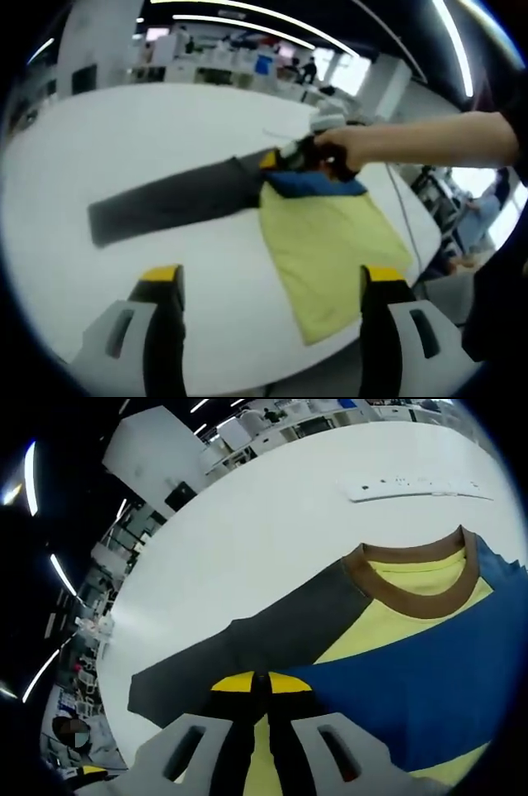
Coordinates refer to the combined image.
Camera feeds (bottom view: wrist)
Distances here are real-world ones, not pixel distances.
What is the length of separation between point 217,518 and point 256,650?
355 mm

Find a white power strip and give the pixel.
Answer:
(412, 485)

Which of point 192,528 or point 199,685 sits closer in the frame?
point 199,685

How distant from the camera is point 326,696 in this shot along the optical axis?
10.1 cm

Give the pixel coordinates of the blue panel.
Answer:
(429,664)

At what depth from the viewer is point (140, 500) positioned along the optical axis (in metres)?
2.245

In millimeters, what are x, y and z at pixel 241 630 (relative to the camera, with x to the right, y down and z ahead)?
(-19, 33, 174)

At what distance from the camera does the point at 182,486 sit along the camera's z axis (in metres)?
1.887

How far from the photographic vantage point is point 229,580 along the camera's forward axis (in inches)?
9.12

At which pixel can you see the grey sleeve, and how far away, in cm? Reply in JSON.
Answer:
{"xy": [248, 647], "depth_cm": 15.9}

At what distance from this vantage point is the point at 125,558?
4542 mm

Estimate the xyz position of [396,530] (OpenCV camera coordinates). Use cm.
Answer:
(13.5, -6.6, 12.6)

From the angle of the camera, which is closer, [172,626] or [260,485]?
[172,626]

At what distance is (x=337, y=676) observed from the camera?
0.104m

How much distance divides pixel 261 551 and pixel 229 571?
0.175 feet

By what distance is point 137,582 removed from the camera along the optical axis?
0.648m

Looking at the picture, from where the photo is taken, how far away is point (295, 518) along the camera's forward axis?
21.9 centimetres

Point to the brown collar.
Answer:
(412,577)

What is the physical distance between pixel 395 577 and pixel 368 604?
0.034 m

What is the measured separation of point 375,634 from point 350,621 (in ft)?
0.073

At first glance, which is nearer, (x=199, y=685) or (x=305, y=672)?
(x=305, y=672)
